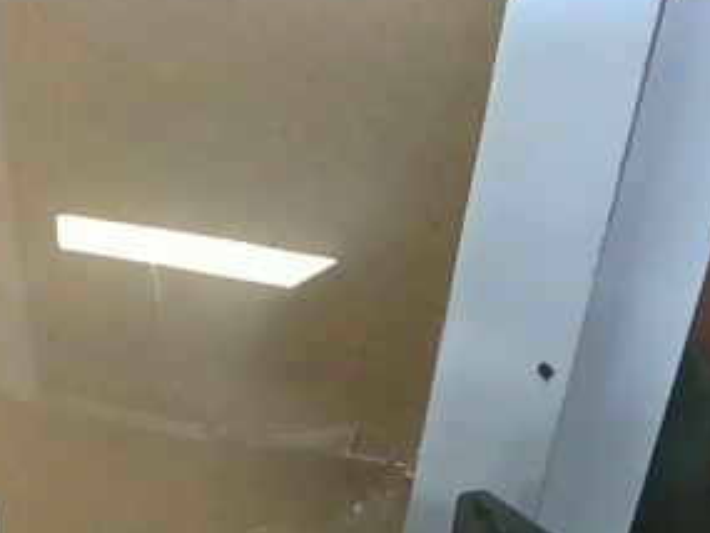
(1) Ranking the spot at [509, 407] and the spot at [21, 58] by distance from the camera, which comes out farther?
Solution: The spot at [21, 58]
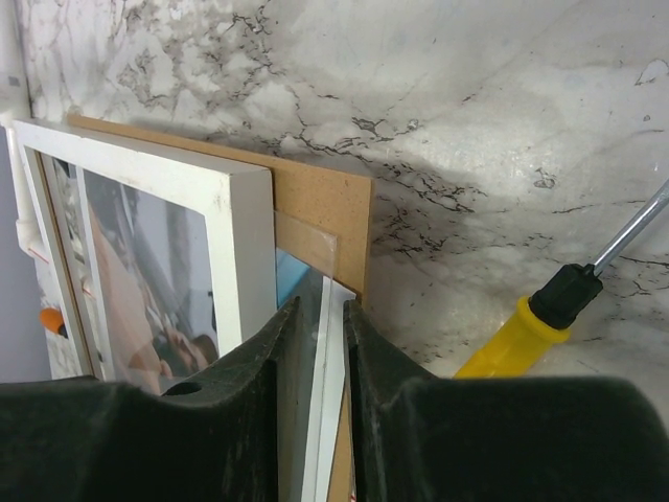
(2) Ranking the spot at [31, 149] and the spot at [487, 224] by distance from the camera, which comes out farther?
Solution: The spot at [31, 149]
